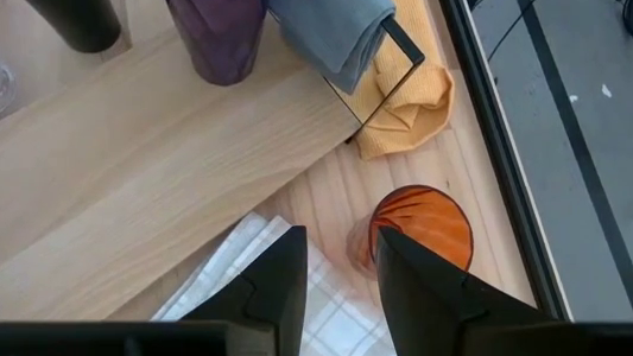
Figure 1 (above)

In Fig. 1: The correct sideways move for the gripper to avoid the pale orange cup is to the left.
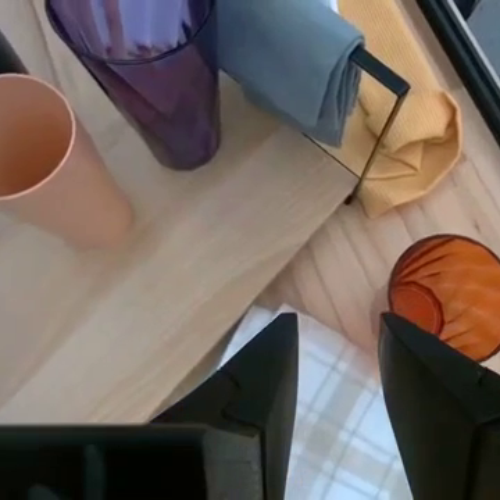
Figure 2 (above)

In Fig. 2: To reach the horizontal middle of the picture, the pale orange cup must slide right.
